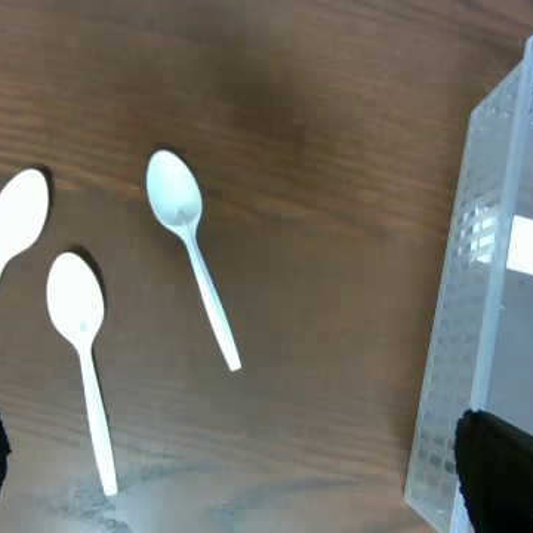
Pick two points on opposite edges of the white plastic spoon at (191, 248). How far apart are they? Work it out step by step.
Real span: about 17.2 cm
Edges: (159, 151), (233, 371)
Span in pixels = sqrt((233 - 159)^2 + (371 - 151)^2) = 232 px
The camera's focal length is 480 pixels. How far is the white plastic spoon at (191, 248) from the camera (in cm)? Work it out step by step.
Distance from the camera = focal length * real span / span in pixels = 480 * 17.2 / 232 = 35.6 cm
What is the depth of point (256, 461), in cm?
34.3
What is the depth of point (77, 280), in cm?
34.3
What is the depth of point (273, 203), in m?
0.374
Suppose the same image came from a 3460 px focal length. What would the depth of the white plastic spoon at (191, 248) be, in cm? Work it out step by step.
Distance from the camera = focal length * real span / span in pixels = 3460 * 17.2 / 232 = 256.5 cm
